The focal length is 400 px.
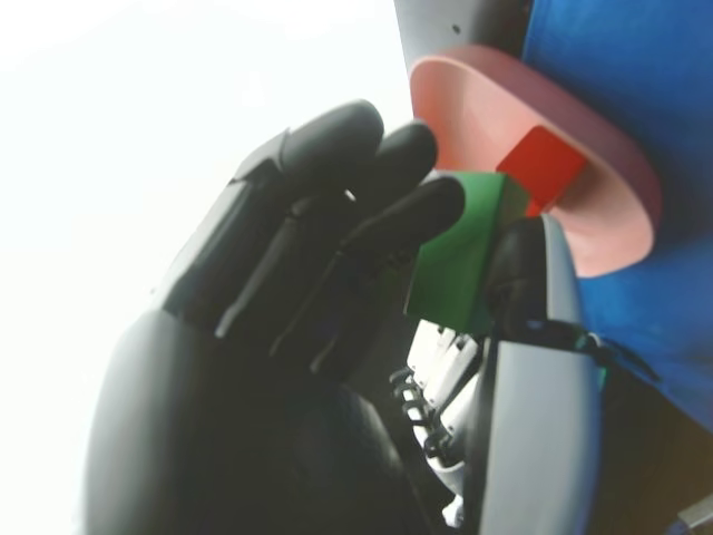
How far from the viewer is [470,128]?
25.0 centimetres

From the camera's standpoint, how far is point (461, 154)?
274mm

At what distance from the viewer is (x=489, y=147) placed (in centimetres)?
25.0

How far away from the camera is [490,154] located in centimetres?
25.6
